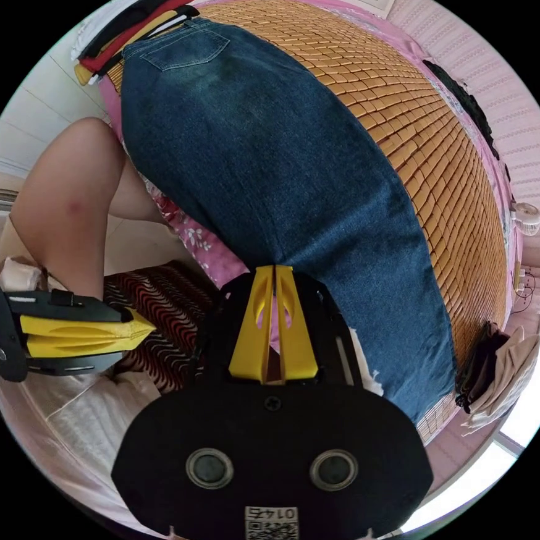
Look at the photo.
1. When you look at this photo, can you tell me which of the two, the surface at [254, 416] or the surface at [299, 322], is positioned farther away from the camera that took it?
Of the two, the surface at [254, 416] and the surface at [299, 322], the farther is the surface at [299, 322].
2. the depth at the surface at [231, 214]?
The surface at [231, 214] is at a depth of 6.5 in.
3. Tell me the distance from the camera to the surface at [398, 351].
The z-distance from the camera to the surface at [398, 351] is 8.6 in.
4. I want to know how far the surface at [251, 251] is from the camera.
The z-distance from the camera to the surface at [251, 251] is 6.8 in.
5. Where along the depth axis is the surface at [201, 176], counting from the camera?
The range from the camera to the surface at [201, 176] is 6.2 in.
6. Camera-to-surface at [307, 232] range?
The scene depth at the surface at [307, 232] is 6.7 in.
